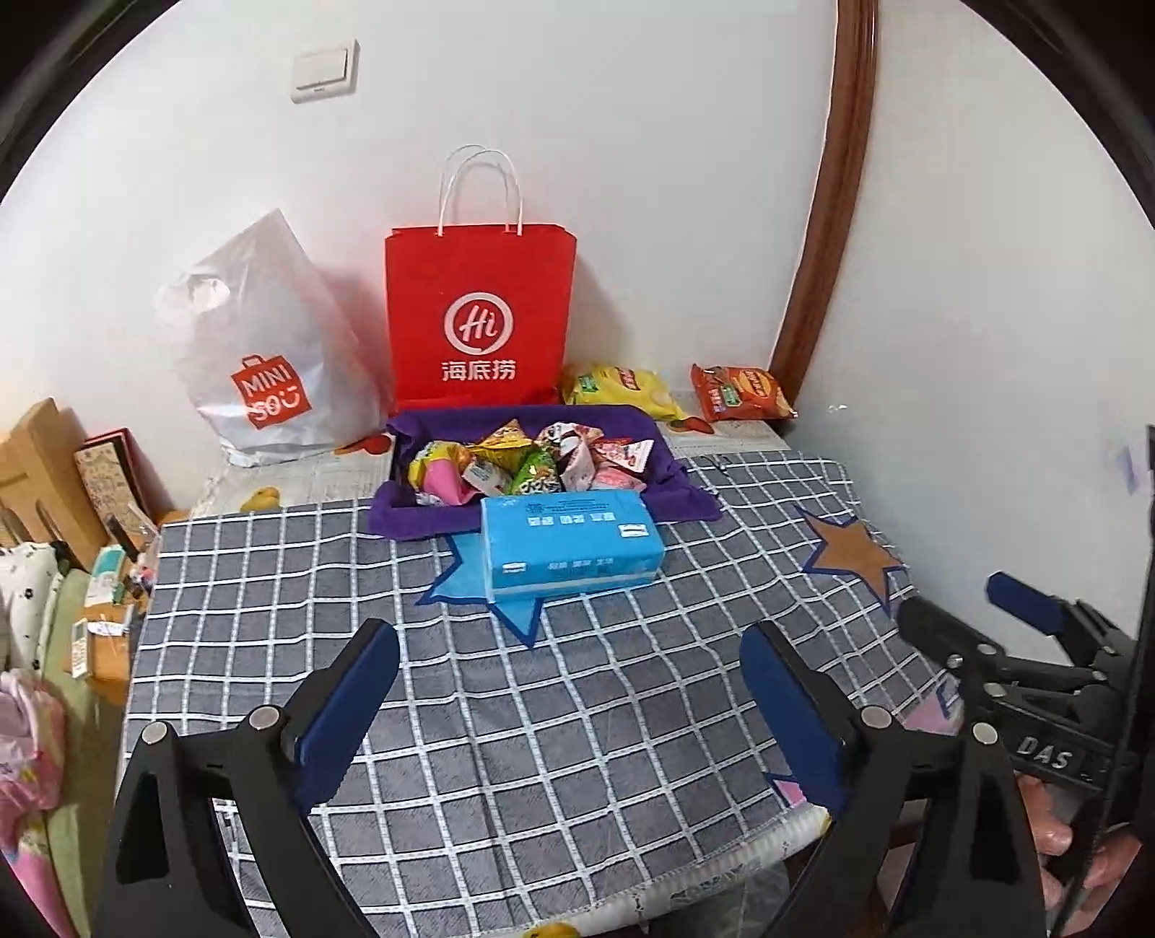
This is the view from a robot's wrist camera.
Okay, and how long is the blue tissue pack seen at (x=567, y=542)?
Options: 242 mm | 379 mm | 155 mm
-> 155 mm
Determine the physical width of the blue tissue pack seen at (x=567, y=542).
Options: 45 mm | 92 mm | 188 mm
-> 92 mm
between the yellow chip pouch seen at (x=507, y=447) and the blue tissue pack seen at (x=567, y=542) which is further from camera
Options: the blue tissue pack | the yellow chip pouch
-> the yellow chip pouch
